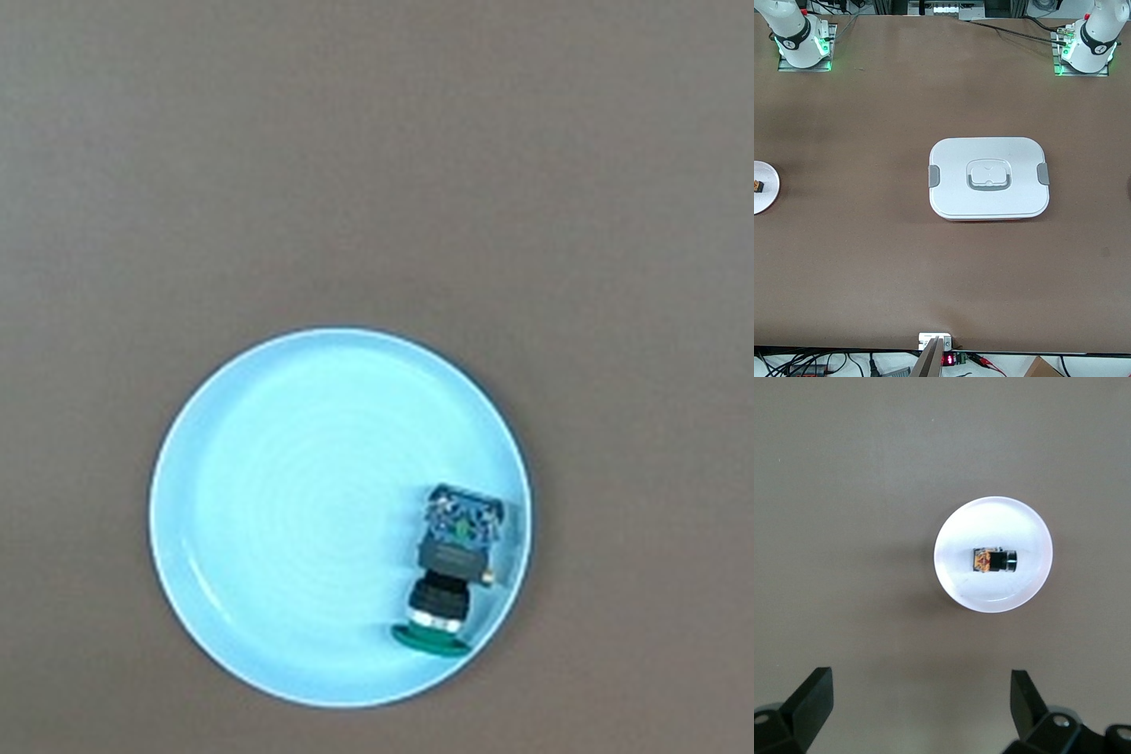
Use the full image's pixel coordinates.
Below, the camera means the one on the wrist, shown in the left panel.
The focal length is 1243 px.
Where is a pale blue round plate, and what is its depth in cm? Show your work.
Location: (254, 563)
Edge pixels: (148, 518), (531, 518)
Size in the image = 531 - 148 = 383 px
True size ~ 18.6 cm
Distance from the camera = focal length * true size / size in the image = 1243 * 18.6 / 383 = 60.4 cm
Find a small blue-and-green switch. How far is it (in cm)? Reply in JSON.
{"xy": [455, 563], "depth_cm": 58.4}
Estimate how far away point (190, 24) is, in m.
0.599
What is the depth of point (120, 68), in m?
0.601
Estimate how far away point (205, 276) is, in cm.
60.7
